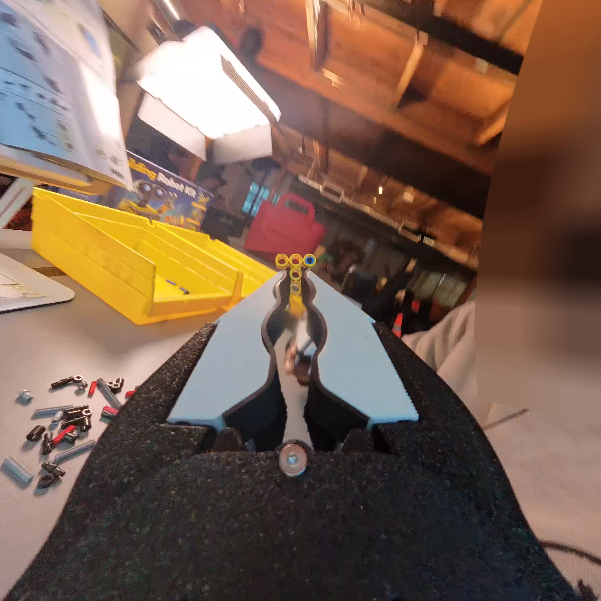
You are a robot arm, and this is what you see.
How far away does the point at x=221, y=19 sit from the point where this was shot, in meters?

3.346

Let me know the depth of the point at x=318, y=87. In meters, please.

3.579

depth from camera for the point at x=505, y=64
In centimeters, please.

213.8

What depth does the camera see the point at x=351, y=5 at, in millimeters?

2362

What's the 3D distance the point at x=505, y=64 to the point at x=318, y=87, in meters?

2.306

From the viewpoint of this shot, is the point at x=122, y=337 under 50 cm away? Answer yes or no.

yes

